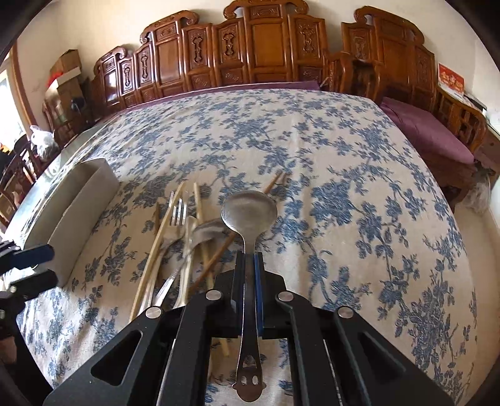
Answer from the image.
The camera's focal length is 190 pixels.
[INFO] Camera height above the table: 153 mm
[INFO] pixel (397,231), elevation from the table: 0 mm
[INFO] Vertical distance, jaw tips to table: 31 mm
